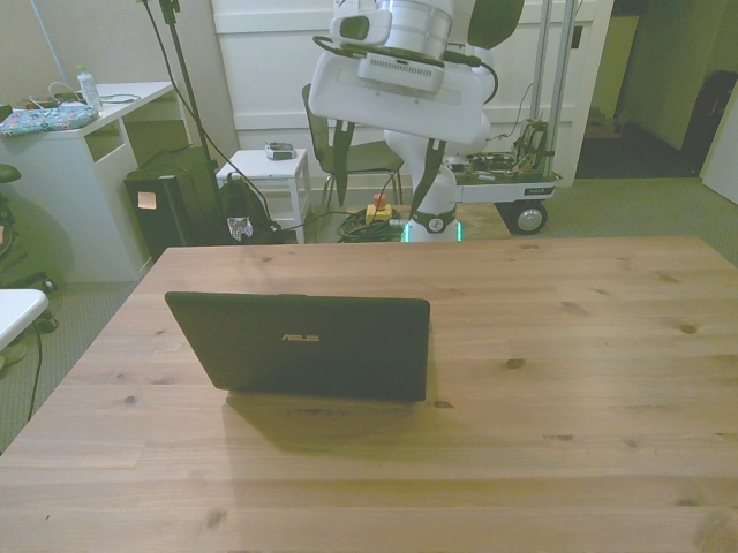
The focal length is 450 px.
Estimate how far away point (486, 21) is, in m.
0.528
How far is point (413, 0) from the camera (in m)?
0.446
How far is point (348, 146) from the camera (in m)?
0.519
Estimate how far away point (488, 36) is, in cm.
54.4
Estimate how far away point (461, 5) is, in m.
0.522
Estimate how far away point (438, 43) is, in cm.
46.8
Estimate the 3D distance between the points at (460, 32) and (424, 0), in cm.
11.7
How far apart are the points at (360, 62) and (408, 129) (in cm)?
8.7
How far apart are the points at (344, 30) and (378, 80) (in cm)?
6.0
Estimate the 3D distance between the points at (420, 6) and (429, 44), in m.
0.035
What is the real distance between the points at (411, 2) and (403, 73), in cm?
6.6
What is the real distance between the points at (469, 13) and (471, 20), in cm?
0.8
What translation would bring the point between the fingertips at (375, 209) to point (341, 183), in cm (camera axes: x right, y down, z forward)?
-3.9, -2.7, -1.6
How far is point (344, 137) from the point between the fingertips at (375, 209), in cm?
9.0
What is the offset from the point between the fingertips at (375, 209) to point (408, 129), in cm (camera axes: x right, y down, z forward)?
3.7, -8.2, -4.3
